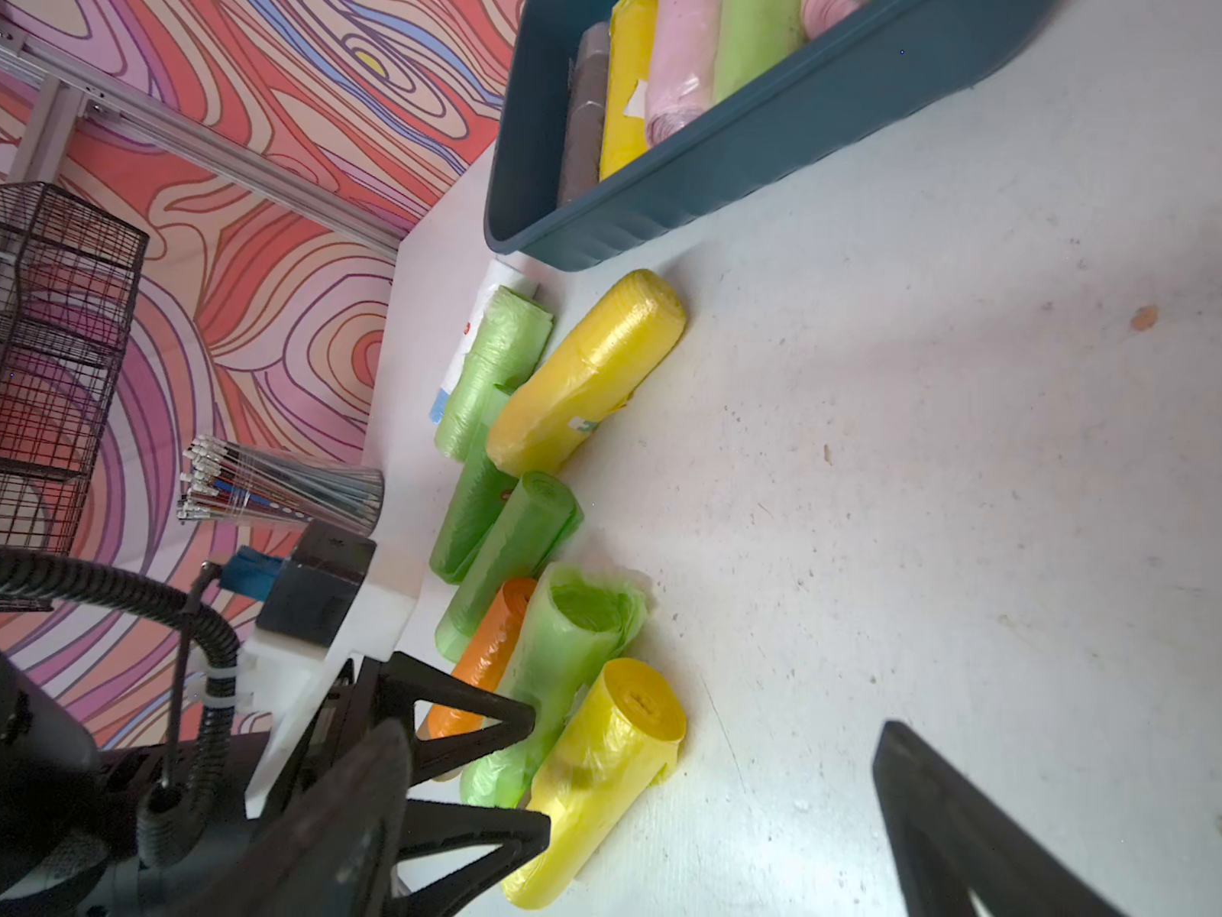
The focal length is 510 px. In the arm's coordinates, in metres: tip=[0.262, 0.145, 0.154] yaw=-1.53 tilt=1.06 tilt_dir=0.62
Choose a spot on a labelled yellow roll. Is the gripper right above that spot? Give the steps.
Labelled yellow roll: at (615, 753)
Where the gripper would land: (909, 711)
Gap right in the picture ≈ -0.125 m
Gap up in the picture ≈ -0.022 m
Picture right, in the arm's axes = (cos(yaw), sin(yaw)) = (cos(-1.53), sin(-1.53)) = (0.041, -0.999)
Picture up, in the arm's axes = (-sin(yaw), cos(yaw)) = (0.999, 0.041)
Move = gap right * picture right + gap up * picture up = -0.125 * (0.041, -0.999) + (-0.022) * (0.999, 0.041) = (-0.027, 0.124) m
New position = tip + move = (0.262, 0.145) + (-0.027, 0.124) = (0.235, 0.269) m
Distance to move = sqrt((-0.027)^2 + 0.124^2) = 0.127 m
Lined up (within 0.02 m)? 0.127 >= 0.02, so no
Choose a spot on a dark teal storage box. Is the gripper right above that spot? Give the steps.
Dark teal storage box: at (906, 52)
Where the gripper would land: (909, 711)
Gap right in the picture ≈ 0.054 m
Gap up in the picture ≈ 0.212 m
Picture right, in the arm's axes = (cos(yaw), sin(yaw)) = (cos(-1.53), sin(-1.53)) = (0.041, -0.999)
Picture up, in the arm's axes = (-sin(yaw), cos(yaw)) = (0.999, 0.041)
Move = gap right * picture right + gap up * picture up = 0.054 * (0.041, -0.999) + 0.212 * (0.999, 0.041) = (0.214, -0.045) m
New position = tip + move = (0.262, 0.145) + (0.214, -0.045) = (0.476, 0.100) m
Distance to move = sqrt(0.214^2 + (-0.045)^2) = 0.219 m
Lined up (within 0.02 m)? 0.219 >= 0.02, so no
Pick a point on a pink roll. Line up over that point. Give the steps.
Pink roll: at (677, 71)
Where the gripper would land: (909, 711)
Gap right in the picture ≈ -0.050 m
Gap up in the picture ≈ 0.301 m
Picture right, in the arm's axes = (cos(yaw), sin(yaw)) = (cos(-1.53), sin(-1.53)) = (0.041, -0.999)
Picture up, in the arm's axes = (-sin(yaw), cos(yaw)) = (0.999, 0.041)
Move = gap right * picture right + gap up * picture up = -0.050 * (0.041, -0.999) + 0.301 * (0.999, 0.041) = (0.299, 0.062) m
New position = tip + move = (0.262, 0.145) + (0.299, 0.062) = (0.561, 0.207) m
Distance to move = sqrt(0.299^2 + 0.062^2) = 0.305 m
Lined up already (within 0.02 m)? 0.305 >= 0.02, so no
